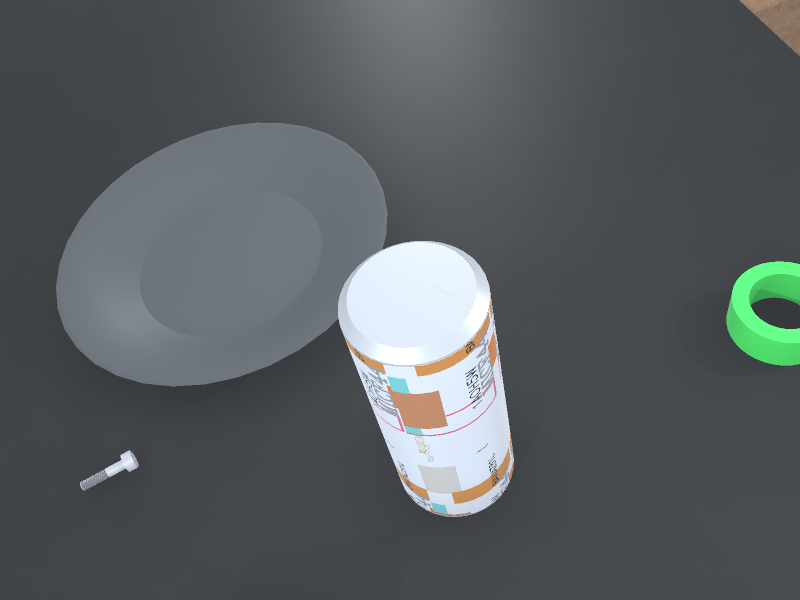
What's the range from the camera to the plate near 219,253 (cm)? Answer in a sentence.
I'd estimate 49.5 cm.
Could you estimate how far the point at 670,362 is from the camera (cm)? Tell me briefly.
About 40.6 cm.
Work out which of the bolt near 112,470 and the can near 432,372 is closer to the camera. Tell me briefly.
Should be the can.
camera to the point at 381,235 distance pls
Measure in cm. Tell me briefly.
Roughly 45.8 cm from the viewpoint.
